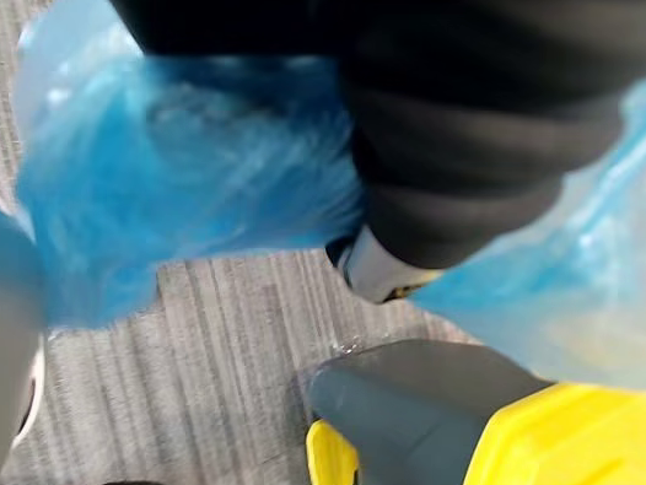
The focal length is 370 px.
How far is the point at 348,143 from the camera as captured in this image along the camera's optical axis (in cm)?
8.3

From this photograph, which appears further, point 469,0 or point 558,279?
point 558,279

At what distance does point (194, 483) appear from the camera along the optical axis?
539 millimetres

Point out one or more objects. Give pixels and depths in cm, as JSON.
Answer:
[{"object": "blue bag", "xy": [170, 188], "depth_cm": 8.2}]

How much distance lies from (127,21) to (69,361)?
1.832 feet

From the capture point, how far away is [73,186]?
8.1cm

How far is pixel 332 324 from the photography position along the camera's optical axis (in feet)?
2.207

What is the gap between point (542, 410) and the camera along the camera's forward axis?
1.007 feet

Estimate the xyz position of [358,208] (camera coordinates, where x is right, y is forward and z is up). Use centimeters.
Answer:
(0.9, 9.4, 0.9)

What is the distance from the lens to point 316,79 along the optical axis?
0.256 feet

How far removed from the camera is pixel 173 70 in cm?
7.4

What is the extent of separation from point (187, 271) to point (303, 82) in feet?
1.753

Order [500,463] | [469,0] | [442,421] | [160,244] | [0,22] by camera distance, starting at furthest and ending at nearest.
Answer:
[0,22]
[442,421]
[500,463]
[160,244]
[469,0]

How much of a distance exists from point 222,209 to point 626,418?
0.407 metres

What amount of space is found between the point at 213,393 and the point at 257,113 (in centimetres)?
57.3

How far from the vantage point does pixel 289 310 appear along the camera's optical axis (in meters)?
0.636

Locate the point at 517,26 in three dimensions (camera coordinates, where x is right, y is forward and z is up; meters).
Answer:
(0.022, 0.045, 0.025)

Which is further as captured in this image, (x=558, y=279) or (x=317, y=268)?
(x=317, y=268)
